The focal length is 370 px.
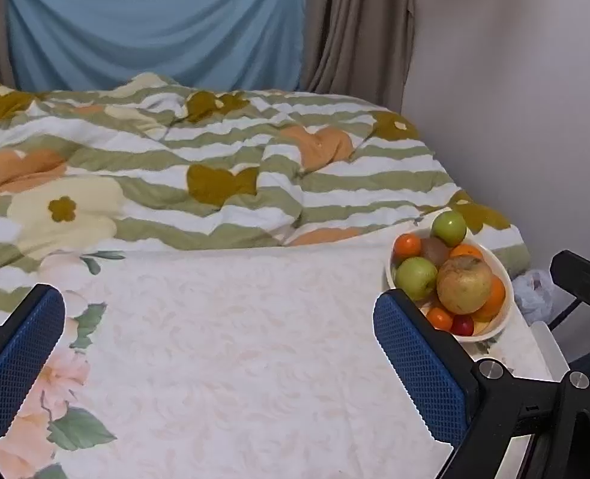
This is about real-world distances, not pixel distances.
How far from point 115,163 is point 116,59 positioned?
77.1 centimetres

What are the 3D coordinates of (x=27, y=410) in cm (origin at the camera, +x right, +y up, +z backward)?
(-25.6, -19.0, -27.5)

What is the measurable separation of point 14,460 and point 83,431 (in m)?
0.083

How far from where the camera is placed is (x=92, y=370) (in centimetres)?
33.1

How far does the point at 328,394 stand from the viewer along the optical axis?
1.202 feet

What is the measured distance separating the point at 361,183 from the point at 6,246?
894mm

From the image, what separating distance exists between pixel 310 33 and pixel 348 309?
129.6 centimetres

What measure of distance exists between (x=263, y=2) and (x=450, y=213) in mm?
1300

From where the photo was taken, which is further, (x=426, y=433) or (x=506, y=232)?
(x=506, y=232)

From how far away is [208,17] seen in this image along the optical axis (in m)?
1.302

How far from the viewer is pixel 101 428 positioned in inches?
11.43

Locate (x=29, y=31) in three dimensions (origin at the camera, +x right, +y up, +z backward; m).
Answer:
(-1.088, 0.855, -1.063)

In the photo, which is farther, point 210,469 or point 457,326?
point 457,326

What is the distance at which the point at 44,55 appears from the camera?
1.163 m

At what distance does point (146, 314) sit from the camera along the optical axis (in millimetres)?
399

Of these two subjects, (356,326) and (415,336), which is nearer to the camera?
(415,336)

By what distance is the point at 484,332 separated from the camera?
427mm

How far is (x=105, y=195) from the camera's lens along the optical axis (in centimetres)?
75.2

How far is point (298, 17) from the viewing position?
1390mm

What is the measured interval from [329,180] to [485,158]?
1.828 feet

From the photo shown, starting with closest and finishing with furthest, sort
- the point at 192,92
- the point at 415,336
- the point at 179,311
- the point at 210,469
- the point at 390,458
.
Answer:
the point at 415,336 < the point at 210,469 < the point at 390,458 < the point at 179,311 < the point at 192,92

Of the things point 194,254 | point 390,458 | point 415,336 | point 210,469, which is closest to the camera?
point 415,336

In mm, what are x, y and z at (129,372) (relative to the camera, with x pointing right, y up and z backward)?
(-164, -146, -342)
